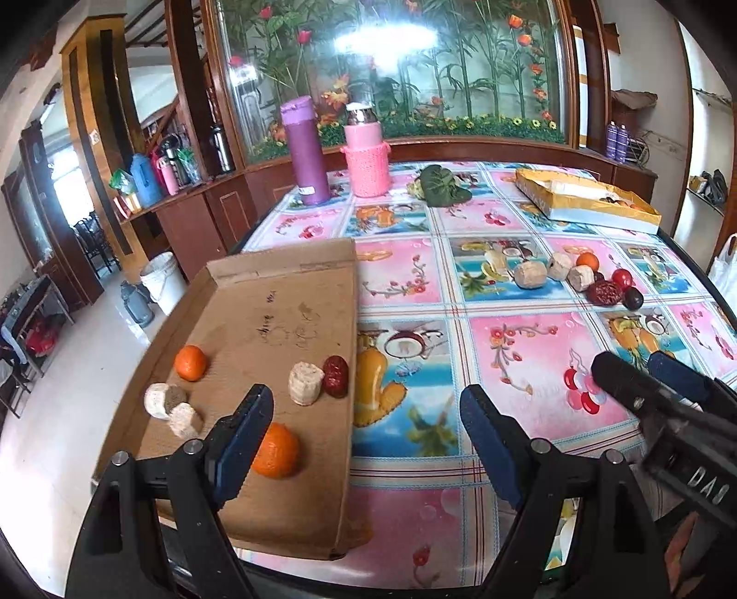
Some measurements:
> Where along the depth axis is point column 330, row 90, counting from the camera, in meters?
1.031 meters.
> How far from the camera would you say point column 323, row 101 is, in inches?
42.3 inches.
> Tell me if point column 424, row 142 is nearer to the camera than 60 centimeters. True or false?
False.
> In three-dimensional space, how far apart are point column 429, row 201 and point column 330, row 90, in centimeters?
107.4 centimeters.
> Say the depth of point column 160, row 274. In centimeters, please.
146.1 centimeters.
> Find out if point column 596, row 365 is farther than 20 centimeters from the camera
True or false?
False.
